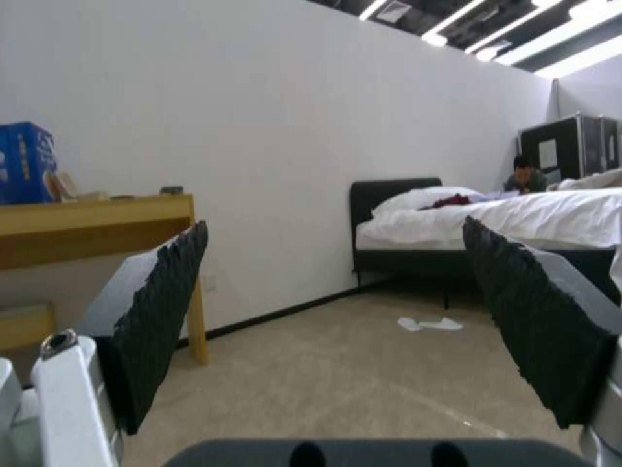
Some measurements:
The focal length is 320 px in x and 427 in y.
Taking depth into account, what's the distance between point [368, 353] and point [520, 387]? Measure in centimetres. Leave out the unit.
72.6
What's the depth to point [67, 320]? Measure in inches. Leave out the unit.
74.8
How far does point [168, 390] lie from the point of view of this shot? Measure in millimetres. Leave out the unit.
1626
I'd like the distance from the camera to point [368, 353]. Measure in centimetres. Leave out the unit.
175.2
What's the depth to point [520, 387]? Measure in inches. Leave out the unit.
48.5
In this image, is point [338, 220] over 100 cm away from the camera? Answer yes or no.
Yes
